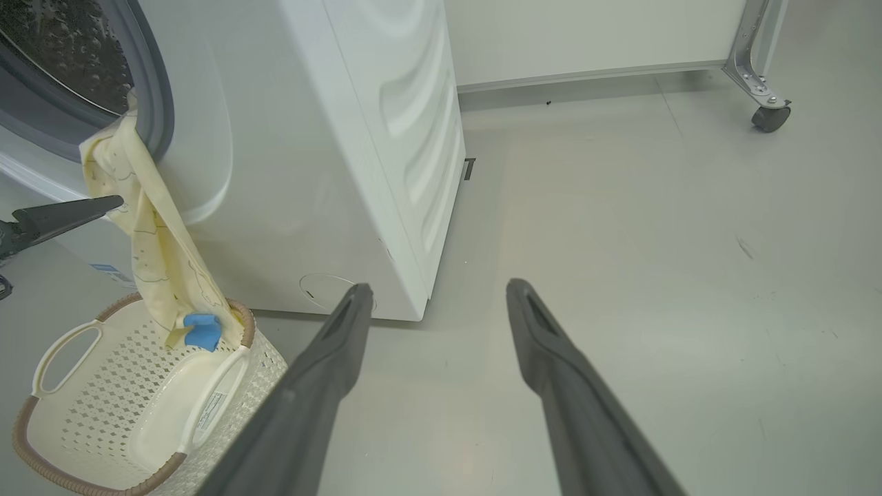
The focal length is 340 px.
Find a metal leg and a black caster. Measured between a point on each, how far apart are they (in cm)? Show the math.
Metal leg: pixel (755, 87), depth ≈ 68.5 cm
Black caster: pixel (770, 119), depth ≈ 65.6 cm
Gap across the image ≈ 8.0 cm
Depth gap = 68.5 − 65.6 = 2.9 cm
Total distance = √(gap across the image² + depth gap²) = √(8.0² + 2.9²) = 8.5 cm
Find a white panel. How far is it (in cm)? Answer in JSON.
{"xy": [585, 35], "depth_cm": 75.6}
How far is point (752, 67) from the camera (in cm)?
75.9
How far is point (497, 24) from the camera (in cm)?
75.7
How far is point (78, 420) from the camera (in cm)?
43.6
